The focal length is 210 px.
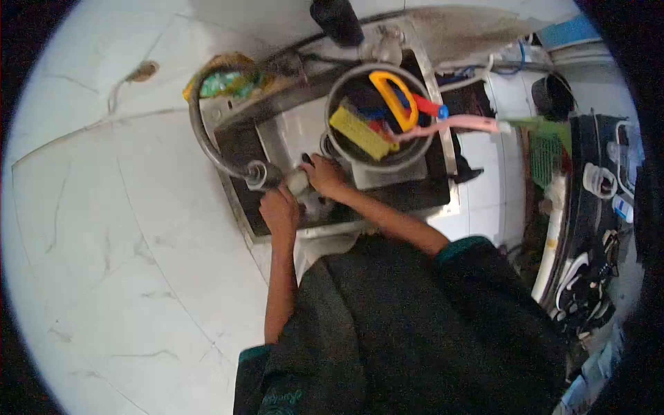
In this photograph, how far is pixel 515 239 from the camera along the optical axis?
0.962 m

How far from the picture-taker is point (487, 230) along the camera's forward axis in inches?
43.59

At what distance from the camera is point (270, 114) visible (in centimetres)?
65.8

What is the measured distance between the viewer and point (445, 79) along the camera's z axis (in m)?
0.862

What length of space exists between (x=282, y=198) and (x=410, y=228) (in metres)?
0.245

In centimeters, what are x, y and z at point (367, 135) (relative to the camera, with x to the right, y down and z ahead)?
(7.6, -14.6, 37.1)

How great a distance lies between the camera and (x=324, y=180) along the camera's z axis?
429mm

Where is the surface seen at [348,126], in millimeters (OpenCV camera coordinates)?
(40, -161, 362)

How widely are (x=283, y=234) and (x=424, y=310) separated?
11.35 inches

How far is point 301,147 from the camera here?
0.676m

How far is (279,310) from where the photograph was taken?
1.216 ft

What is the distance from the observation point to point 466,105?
2.692 feet

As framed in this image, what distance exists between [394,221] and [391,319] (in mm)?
158

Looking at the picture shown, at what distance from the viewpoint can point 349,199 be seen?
39.9 cm

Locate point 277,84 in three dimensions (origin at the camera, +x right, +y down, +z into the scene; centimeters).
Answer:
(-11.3, -29.8, 41.4)

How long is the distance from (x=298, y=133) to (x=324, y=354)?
61.6cm

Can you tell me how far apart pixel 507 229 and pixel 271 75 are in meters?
1.475
